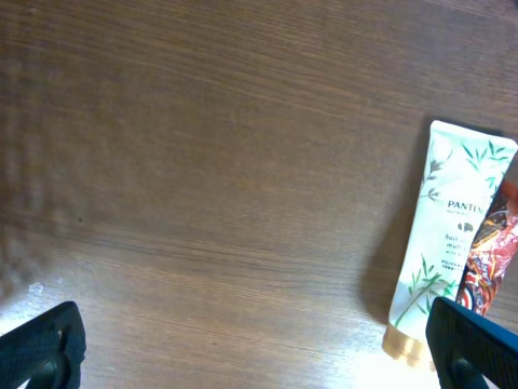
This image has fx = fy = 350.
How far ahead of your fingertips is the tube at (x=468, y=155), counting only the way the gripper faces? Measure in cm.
about 21.1 cm

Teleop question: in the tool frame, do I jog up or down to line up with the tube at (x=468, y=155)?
down

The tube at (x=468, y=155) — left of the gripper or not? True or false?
false

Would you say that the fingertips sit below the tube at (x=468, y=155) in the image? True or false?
true

